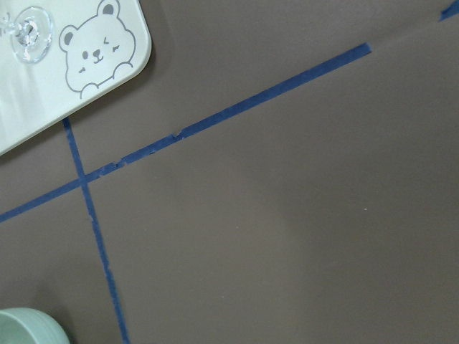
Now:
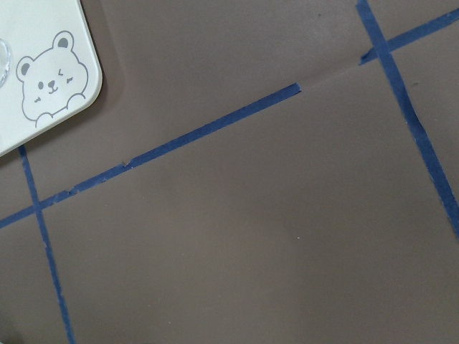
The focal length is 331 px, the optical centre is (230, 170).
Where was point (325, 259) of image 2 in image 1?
[397, 231]
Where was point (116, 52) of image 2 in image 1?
[165, 17]
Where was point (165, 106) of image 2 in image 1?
[218, 72]
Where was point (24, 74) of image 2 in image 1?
[67, 43]
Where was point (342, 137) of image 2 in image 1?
[418, 100]
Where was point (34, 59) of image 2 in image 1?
[77, 27]
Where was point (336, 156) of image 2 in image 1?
[412, 121]
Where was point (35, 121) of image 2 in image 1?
[80, 92]
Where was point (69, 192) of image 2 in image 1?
[116, 164]
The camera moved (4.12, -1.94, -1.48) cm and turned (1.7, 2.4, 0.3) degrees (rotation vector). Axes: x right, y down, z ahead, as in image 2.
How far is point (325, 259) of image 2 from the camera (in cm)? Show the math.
Match in image 1: (397, 231)
Lens distortion: small
Corrected for the turn = (397, 231) rotated by (-1.7, -2.4, -0.3) degrees = (381, 239)
Shift in x = 381 - 325 = 56 px
Pixels from centre = 381 - 230 = 151 px
Depth = (focal length × move right - pixels from centre × move ahead) / shift = (331 × 4.12 - 151 × (-1.48)) / 56 = (1363.72 - (-223.48)) / 56 = 1587.2 / 56 = 28.3 cm
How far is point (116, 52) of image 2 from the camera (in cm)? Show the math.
Match in image 1: (165, 17)
Lens distortion: small
Corrected for the turn = (165, 17) rotated by (-1.7, -2.4, -0.3) degrees = (151, 28)
Shift in x = 151 - 116 = 35 px
Pixels from centre = 151 - 230 = -79 px
Depth = (focal length × move right - pixels from centre × move ahead) / shift = (331 × 4.12 - (-79) × (-1.48)) / 35 = (1363.72 - 116.92) / 35 = 1246.8 / 35 = 35.6 cm
